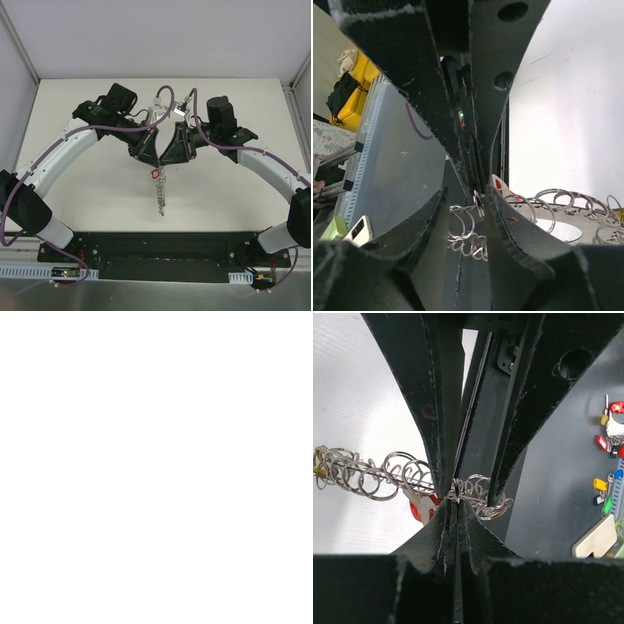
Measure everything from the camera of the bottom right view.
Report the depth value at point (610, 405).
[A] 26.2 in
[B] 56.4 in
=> A
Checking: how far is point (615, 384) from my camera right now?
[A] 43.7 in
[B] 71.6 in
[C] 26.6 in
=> C
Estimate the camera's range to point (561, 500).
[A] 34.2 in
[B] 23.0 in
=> B
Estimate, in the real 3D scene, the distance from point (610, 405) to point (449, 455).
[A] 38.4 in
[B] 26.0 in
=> B
